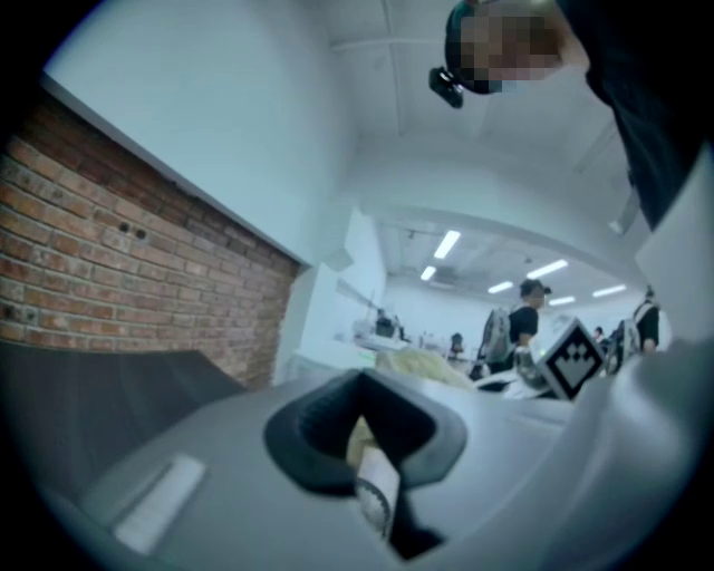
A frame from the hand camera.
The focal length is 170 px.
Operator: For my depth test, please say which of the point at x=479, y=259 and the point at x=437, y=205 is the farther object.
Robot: Looks like the point at x=479, y=259.
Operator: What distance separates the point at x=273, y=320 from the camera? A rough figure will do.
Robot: 4 ft, roughly.
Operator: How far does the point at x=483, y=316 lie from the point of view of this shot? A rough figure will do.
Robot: Close to 15 ft.
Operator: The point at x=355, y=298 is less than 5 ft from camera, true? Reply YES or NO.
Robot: NO
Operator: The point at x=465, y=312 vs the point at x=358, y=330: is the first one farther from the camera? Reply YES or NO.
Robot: YES
